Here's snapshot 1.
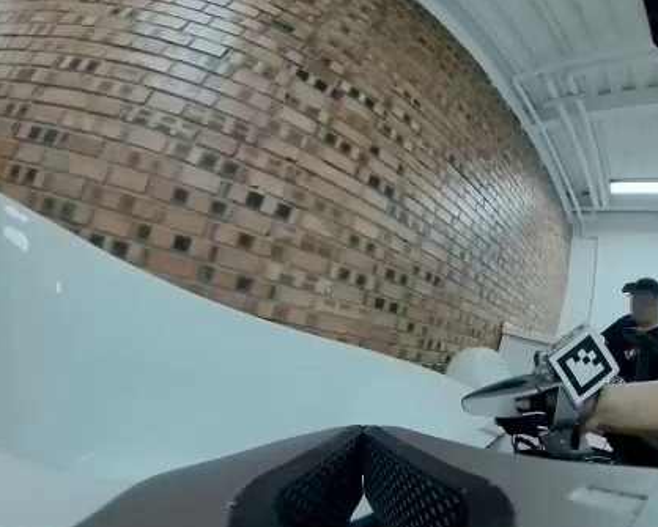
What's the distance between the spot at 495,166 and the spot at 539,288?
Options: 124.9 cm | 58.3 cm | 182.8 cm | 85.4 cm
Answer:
124.9 cm
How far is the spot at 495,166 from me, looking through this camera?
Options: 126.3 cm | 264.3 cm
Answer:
126.3 cm
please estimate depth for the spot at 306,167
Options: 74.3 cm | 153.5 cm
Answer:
74.3 cm
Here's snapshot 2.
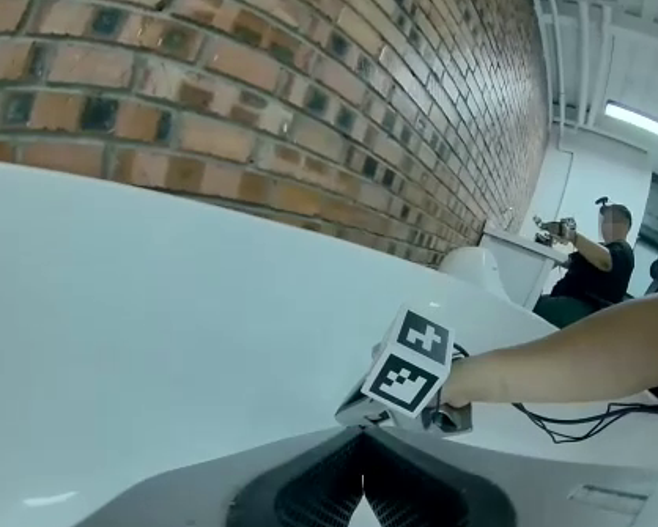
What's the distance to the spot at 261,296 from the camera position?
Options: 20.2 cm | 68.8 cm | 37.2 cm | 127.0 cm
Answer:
37.2 cm
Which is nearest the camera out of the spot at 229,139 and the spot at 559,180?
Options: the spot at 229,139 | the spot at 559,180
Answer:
the spot at 229,139
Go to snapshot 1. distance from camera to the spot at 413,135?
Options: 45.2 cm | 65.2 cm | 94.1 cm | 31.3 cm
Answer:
94.1 cm
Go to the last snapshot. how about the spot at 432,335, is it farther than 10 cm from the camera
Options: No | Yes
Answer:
Yes
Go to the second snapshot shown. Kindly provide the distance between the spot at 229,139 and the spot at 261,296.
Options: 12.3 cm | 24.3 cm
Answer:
24.3 cm
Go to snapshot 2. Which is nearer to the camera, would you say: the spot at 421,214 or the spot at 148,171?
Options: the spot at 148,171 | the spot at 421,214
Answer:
the spot at 148,171
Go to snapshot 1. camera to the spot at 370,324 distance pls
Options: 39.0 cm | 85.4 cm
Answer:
85.4 cm
